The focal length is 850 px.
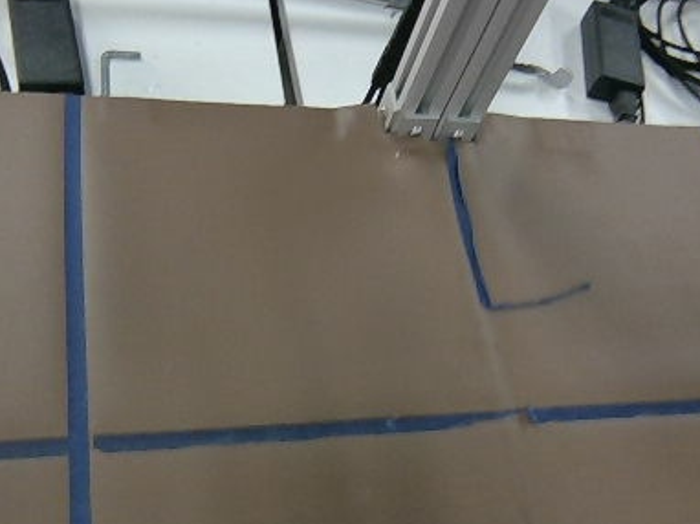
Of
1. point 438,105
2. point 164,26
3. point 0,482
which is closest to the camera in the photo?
point 0,482

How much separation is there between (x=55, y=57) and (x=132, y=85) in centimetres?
6.0

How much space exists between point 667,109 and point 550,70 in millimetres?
118

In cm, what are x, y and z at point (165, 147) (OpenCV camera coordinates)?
(-11.5, -7.1, 53.4)

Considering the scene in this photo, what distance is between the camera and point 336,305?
1.657 ft

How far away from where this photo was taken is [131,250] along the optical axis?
0.49 metres

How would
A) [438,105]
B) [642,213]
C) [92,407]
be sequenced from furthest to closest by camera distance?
[642,213] → [438,105] → [92,407]

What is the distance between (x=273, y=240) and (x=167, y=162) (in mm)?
83

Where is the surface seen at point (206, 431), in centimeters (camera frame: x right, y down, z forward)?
(-7.6, 8.9, 44.3)

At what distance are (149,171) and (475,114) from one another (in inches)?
8.64

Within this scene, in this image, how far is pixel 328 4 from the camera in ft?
2.49

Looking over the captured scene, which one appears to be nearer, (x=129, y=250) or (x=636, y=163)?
(x=129, y=250)

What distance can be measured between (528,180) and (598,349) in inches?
5.21

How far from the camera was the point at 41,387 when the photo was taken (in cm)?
43.4

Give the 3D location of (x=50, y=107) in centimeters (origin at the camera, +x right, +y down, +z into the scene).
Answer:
(-18.5, -9.5, 52.8)

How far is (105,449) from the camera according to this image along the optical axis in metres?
0.42

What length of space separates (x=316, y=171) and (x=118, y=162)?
0.12m

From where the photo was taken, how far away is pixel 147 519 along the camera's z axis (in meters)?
0.41

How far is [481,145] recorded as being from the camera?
0.60 m

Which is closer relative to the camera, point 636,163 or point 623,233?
point 623,233

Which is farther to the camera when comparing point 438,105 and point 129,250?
point 438,105

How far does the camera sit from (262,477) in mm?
437

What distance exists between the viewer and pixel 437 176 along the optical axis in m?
0.58
